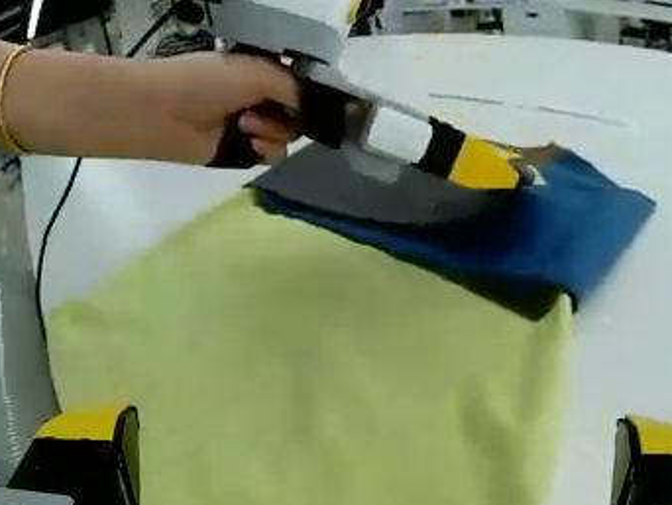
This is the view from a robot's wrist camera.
camera-to-spot at pixel (291, 118) distance = 216mm
range the spot at pixel (83, 217) to the yellow garment at (331, 403) = 477mm
the yellow garment at (331, 403) z distance from camera = 190mm
camera-to-spot at pixel (568, 372) distance = 171mm
the spot at pixel (633, 331) depth from viewpoint = 181mm
